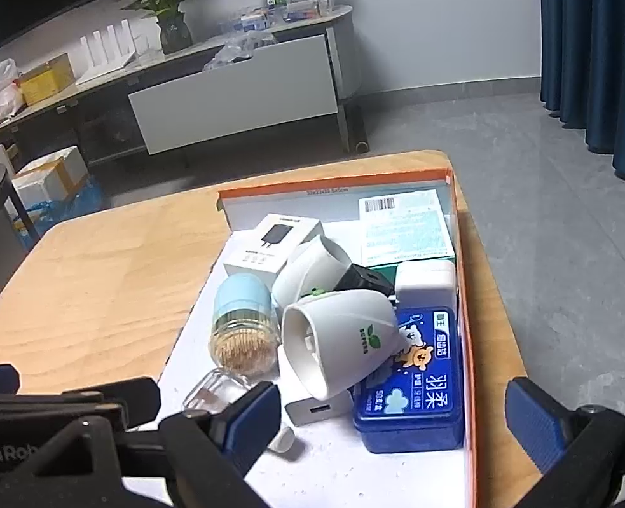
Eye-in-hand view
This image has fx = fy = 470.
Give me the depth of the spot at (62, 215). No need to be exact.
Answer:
135 cm
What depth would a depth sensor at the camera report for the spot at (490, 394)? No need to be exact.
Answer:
27 cm
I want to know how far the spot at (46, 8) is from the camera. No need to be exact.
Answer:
145 cm
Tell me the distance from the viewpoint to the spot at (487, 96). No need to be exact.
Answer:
167 cm
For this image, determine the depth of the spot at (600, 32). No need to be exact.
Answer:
101 cm
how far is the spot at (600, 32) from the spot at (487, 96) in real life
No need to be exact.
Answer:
66 cm
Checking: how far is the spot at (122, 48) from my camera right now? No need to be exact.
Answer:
157 cm
